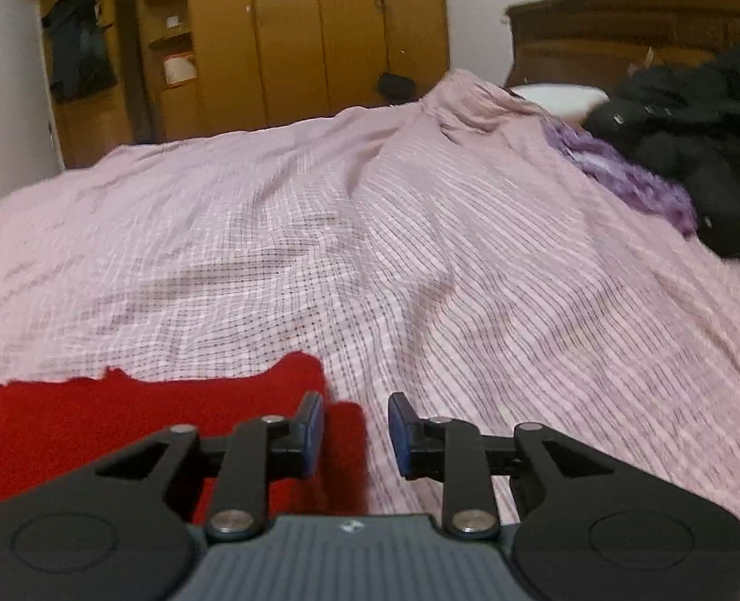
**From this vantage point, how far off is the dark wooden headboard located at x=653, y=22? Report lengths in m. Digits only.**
0.731

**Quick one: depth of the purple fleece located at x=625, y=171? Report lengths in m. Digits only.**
0.493

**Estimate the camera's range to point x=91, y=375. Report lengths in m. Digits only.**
0.262

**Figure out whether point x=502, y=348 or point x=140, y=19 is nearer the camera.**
point x=502, y=348

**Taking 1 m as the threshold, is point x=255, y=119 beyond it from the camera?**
yes

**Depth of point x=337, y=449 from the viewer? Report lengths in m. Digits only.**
0.185

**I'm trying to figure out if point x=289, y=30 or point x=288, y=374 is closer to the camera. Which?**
point x=288, y=374

